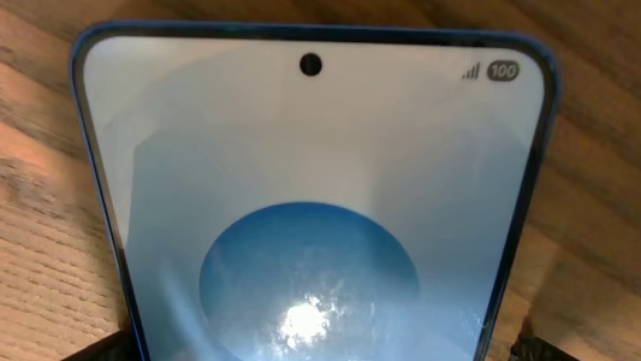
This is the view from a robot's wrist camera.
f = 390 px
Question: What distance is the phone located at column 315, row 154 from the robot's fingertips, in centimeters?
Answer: The phone located at column 315, row 154 is 5.2 centimeters away.

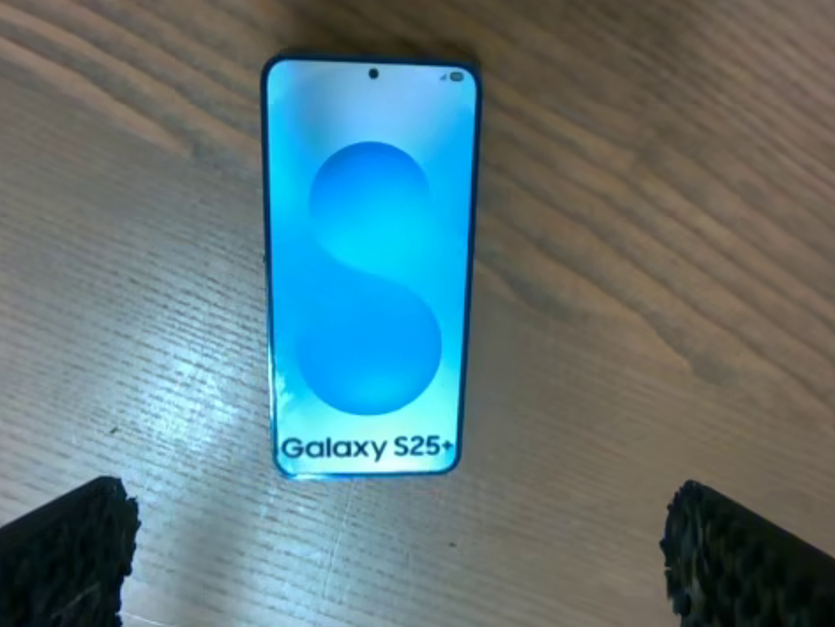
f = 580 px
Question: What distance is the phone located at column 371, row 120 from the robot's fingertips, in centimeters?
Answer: The phone located at column 371, row 120 is 14.2 centimeters away.

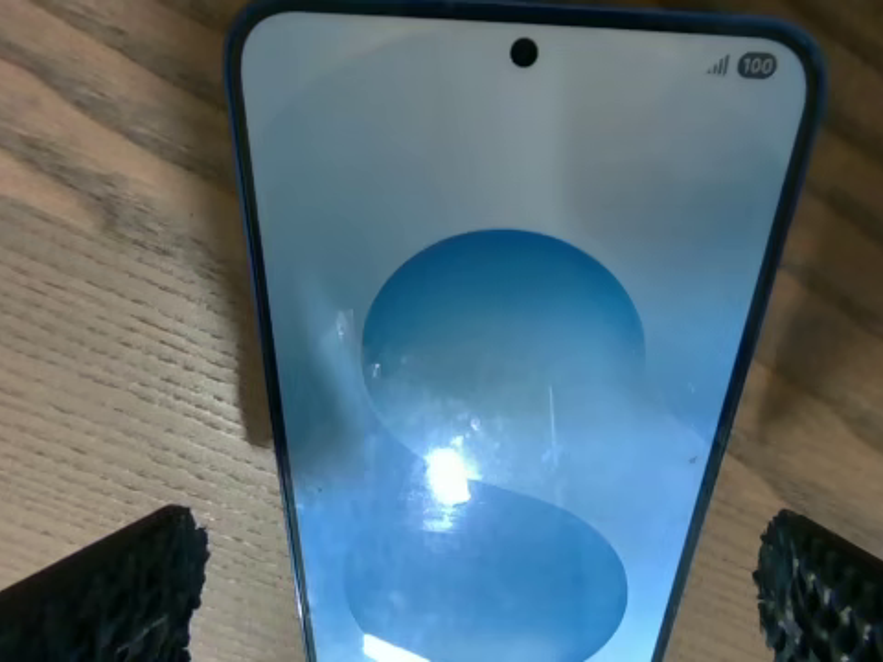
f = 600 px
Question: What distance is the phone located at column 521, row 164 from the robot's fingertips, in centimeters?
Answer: The phone located at column 521, row 164 is 5.8 centimeters away.

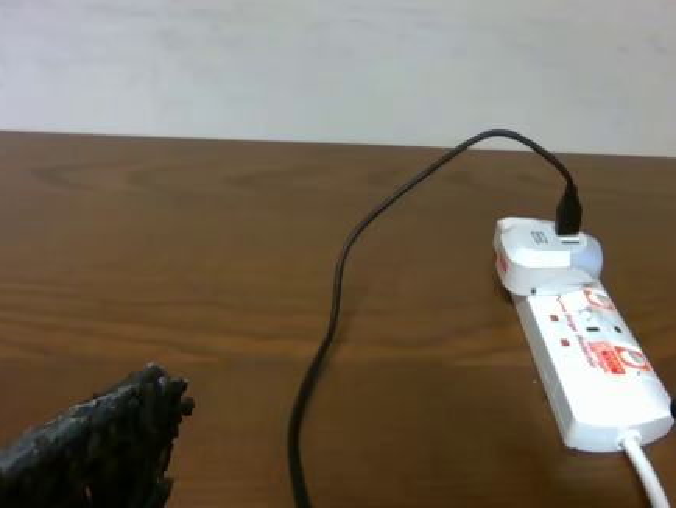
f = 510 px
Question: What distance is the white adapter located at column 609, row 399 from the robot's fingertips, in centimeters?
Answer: The white adapter located at column 609, row 399 is 21.5 centimeters away.

